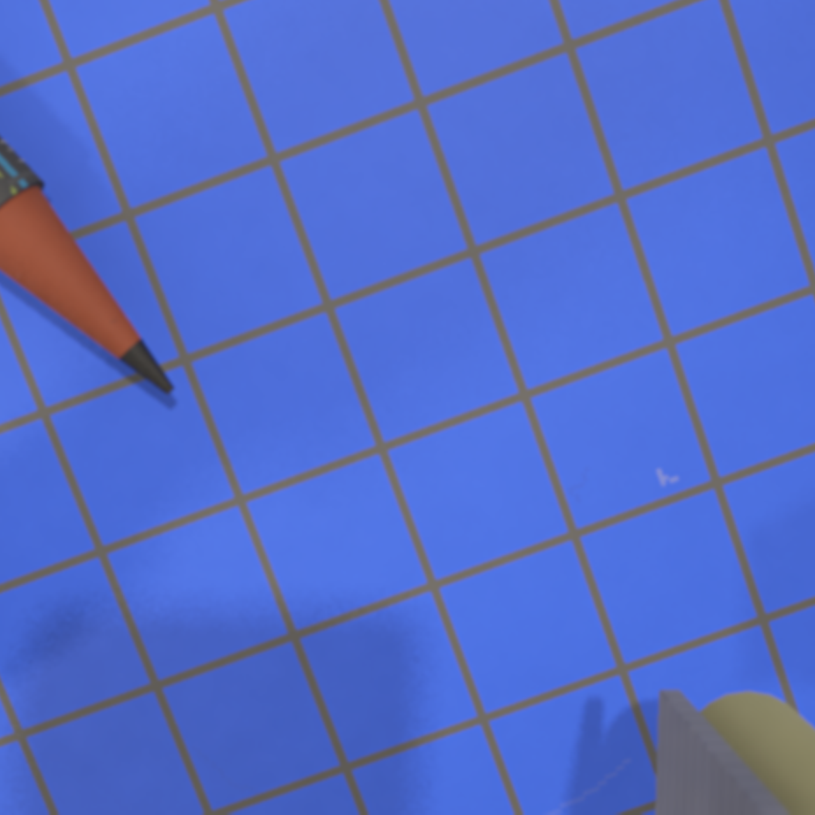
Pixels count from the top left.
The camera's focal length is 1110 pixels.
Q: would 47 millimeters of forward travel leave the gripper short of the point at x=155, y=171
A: Nope.
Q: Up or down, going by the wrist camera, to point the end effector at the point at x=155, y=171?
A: up
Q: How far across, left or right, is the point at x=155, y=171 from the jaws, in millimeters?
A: left 10
